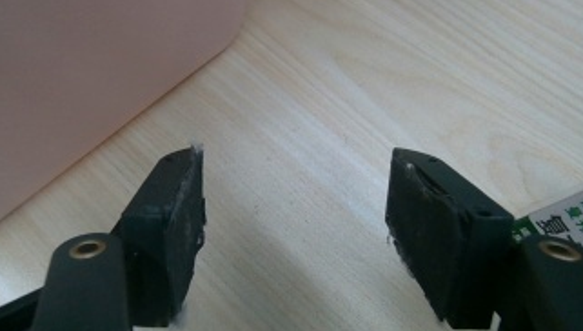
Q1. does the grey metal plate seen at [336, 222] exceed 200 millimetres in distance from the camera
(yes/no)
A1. Not in the image.

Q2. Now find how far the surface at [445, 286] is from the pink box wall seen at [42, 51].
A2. Around 109 millimetres.

